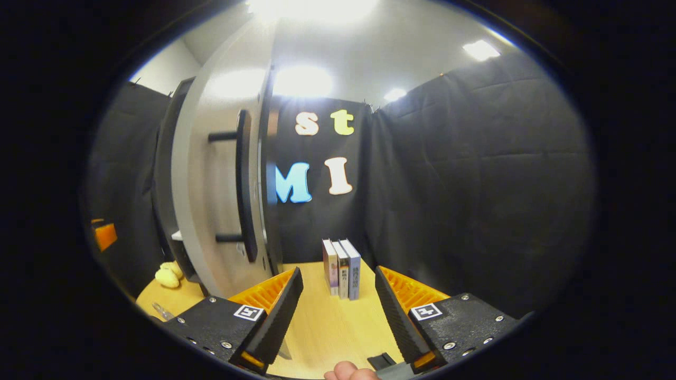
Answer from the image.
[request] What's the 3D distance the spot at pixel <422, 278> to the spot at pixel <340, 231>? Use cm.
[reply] 65.4 cm.
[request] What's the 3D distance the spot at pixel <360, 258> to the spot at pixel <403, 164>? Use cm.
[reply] 72.5 cm.
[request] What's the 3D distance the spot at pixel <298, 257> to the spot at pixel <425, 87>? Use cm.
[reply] 144.4 cm.
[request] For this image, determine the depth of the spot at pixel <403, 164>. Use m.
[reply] 0.972 m.
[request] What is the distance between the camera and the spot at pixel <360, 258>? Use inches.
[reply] 19.5 in.
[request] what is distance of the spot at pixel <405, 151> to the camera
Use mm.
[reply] 946 mm.
